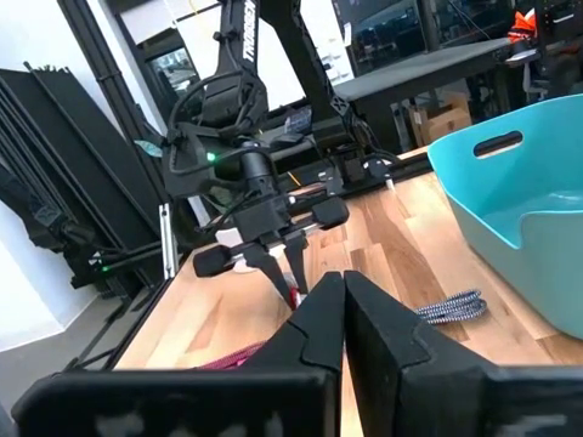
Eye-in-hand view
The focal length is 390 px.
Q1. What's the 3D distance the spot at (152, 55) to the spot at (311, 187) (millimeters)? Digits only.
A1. 2820

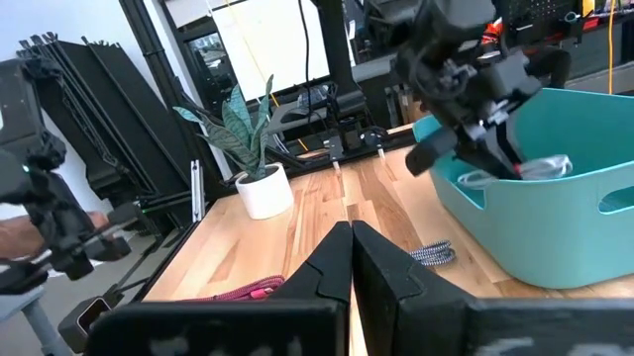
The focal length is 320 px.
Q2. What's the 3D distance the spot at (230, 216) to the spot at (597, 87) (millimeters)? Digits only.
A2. 3635

